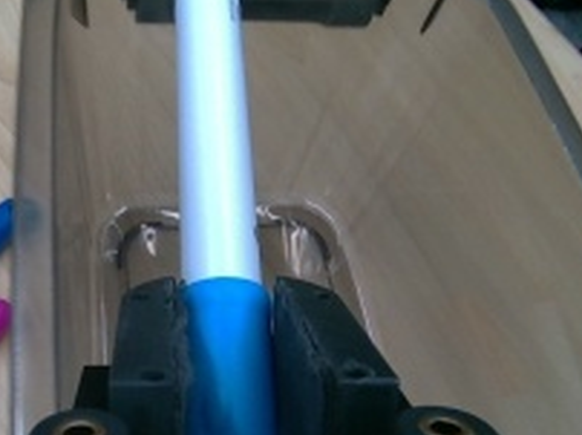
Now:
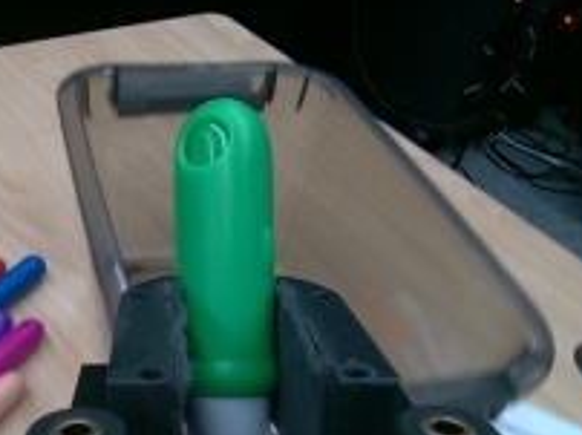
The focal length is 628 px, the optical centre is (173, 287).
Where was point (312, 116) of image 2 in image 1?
[447, 36]
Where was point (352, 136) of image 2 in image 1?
[506, 100]
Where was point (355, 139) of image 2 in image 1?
[510, 107]
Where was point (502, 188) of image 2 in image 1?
out of view
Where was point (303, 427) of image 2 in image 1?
on the gripper
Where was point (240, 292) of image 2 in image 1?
moved
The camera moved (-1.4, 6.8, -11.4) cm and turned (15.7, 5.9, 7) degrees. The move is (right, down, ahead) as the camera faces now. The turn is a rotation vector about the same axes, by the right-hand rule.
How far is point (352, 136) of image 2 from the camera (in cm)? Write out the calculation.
In image 1: (506, 100)
Lens distortion: small
Corrected for the turn = (506, 100) rotated by (-15.7, -5.9, -7) degrees = (401, 250)
Disparity in y = 250 - 136 = 114 px
Pixels from centre = 250 - 287 = -37 px
Depth = (focal length * move down - pixels from centre * move ahead) / disparity = (628 * 6.8 - (-37) * (-11.4)) / 114 = (4270.4 - 421.8) / 114 = 3848.6 / 114 = 33.8 cm
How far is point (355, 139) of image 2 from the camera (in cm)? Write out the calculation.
In image 1: (510, 107)
Lens distortion: small
Corrected for the turn = (510, 107) rotated by (-15.7, -5.9, -7) degrees = (406, 255)
Disparity in y = 255 - 139 = 116 px
Pixels from centre = 255 - 287 = -32 px
Depth = (focal length * move down - pixels from centre * move ahead) / disparity = (628 * 6.8 - (-32) * (-11.4)) / 116 = (4270.4 - 364.8) / 116 = 3905.6 / 116 = 33.7 cm
